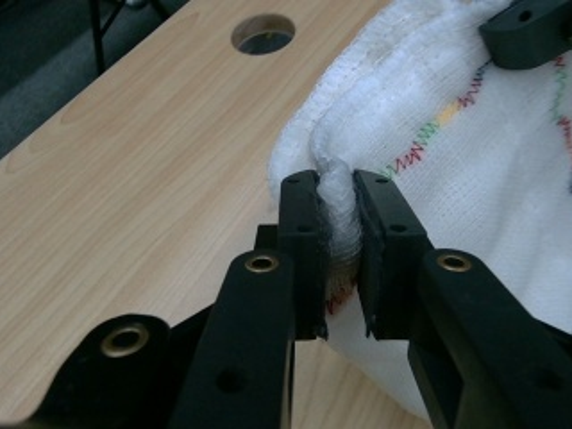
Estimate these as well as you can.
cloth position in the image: (485, 170)
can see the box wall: N
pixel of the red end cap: Not visible
